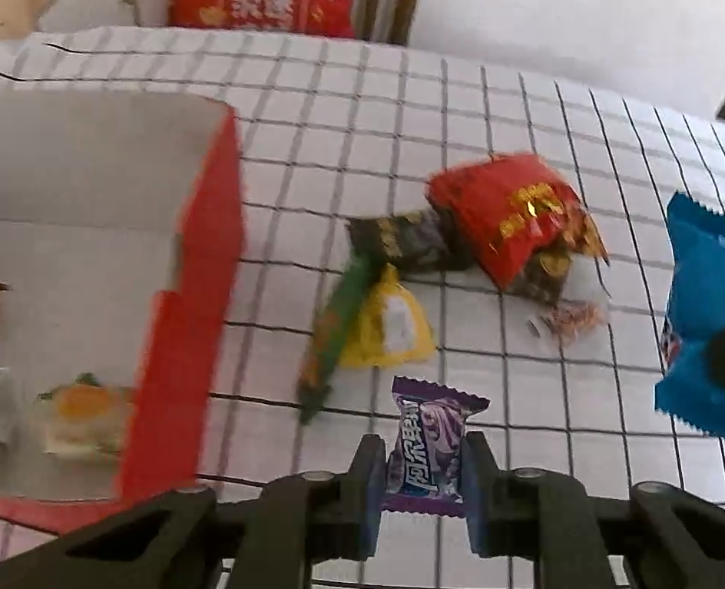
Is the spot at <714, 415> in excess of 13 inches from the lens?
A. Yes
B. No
B
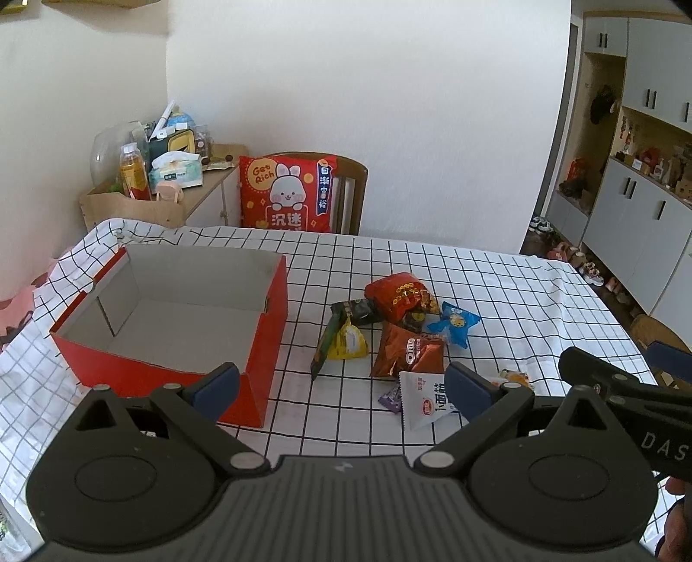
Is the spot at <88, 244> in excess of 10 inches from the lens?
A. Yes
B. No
A
